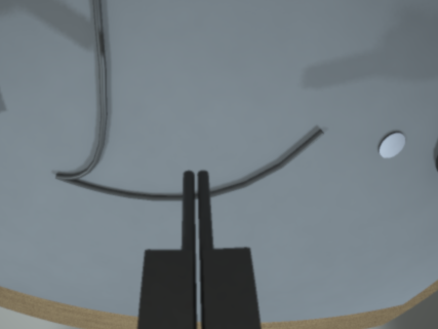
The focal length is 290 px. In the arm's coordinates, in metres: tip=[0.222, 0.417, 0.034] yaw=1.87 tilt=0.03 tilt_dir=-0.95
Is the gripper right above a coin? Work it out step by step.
Coin: at (392, 144)
Where the gripper would land: (196, 108)
Gap right in the picture ≈ 0.150 m
Gap up in the picture ≈ -0.026 m
Picture right, in the arm's axes = (cos(yaw), sin(yaw)) = (cos(1.87), sin(1.87)) = (-0.295, 0.956)
Picture up, in the arm's axes = (-sin(yaw), cos(yaw)) = (-0.956, -0.295)
Move = gap right × picture right + gap up × picture up = 0.150 × (-0.295, 0.956) + (-0.026) × (-0.956, -0.295) = (-0.019, 0.151) m
Goal = tip + move = (0.222, 0.417) + (-0.019, 0.151) = (0.203, 0.568) m
Distance to move = √((-0.019)² + 0.151²) = 0.152 m
Lined up (within 0.02 m)? 0.152 ≥ 0.02, so no
